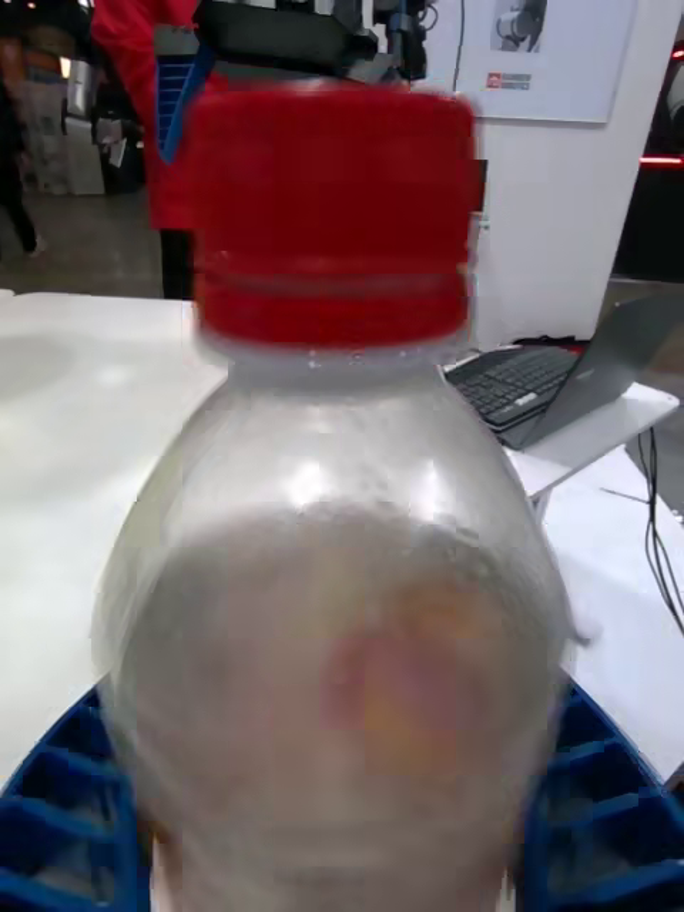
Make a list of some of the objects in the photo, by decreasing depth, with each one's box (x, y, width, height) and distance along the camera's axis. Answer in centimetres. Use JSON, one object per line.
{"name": "white poster", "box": [426, 0, 211, 124], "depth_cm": 205.8}
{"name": "black laptop", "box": [446, 295, 238, 154], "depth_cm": 93.4}

